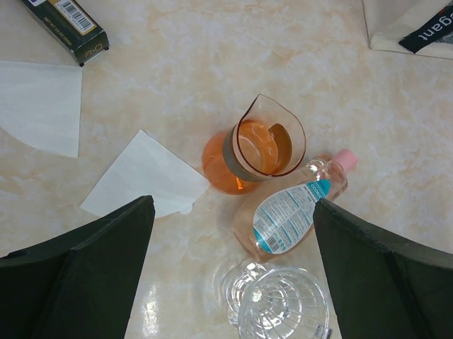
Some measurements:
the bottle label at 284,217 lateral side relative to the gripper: Right
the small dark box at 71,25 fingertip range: 303 millimeters
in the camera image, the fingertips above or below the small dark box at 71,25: Below
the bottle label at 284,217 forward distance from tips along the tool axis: 92 millimeters
